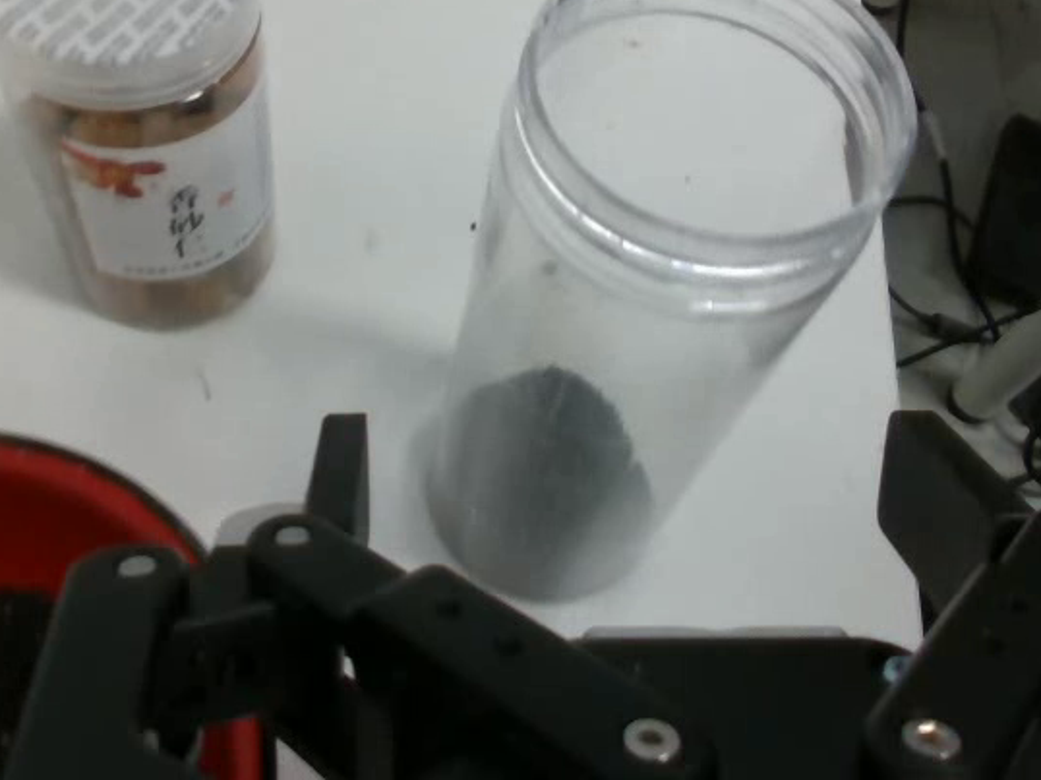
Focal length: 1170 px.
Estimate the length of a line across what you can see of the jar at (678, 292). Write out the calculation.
Real size ≈ 5.9 cm
Opposite edges: (484, 196), (786, 346)
Size in pixels = √((786 − 484)² + (346 − 196)²) = 337 px
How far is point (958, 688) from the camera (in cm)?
10.1
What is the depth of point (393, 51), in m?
0.41
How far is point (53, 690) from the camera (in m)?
0.11
